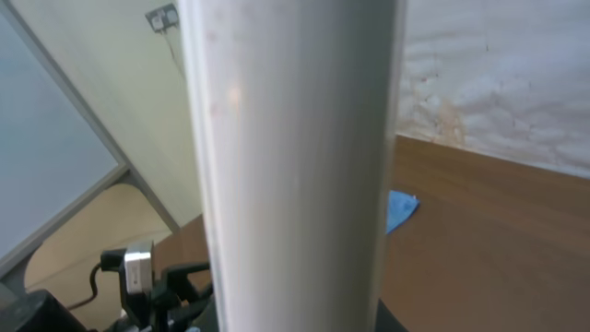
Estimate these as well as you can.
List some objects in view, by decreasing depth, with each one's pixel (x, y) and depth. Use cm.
- whiteboard: [50, 155]; 95.5 cm
- blue cloth: [401, 205]; 56.6 cm

